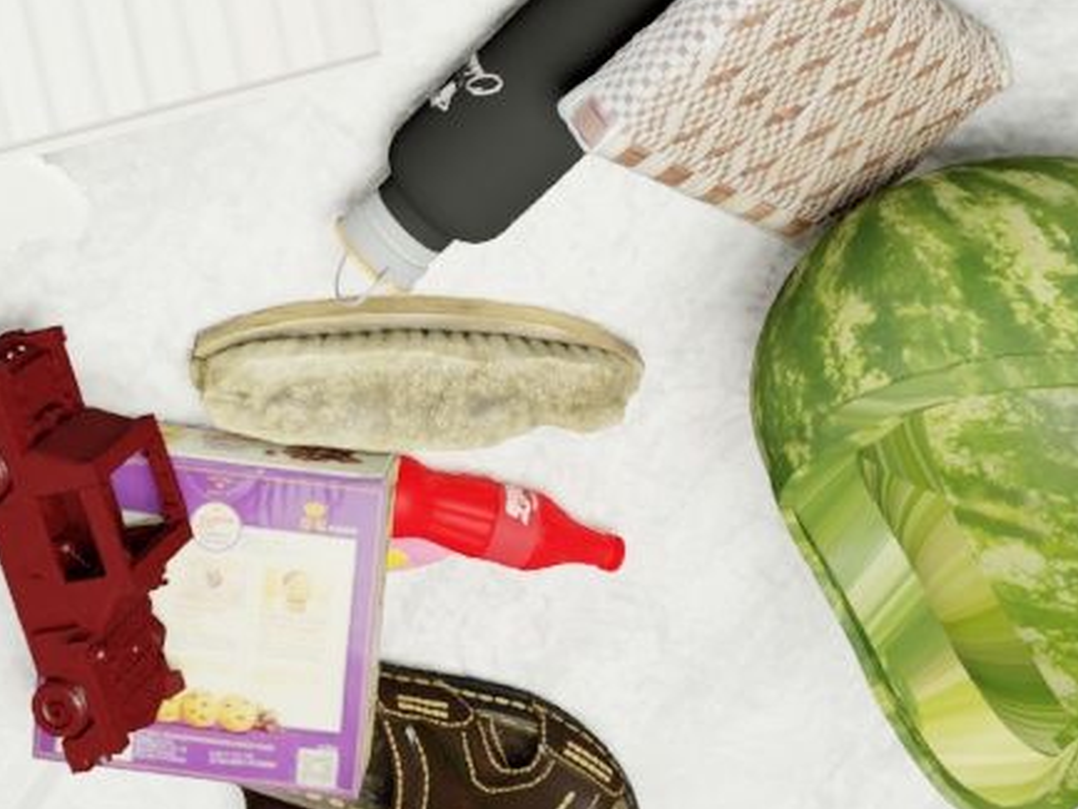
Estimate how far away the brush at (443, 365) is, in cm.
97.4
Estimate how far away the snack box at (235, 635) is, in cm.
97.4
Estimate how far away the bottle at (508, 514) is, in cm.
101.7
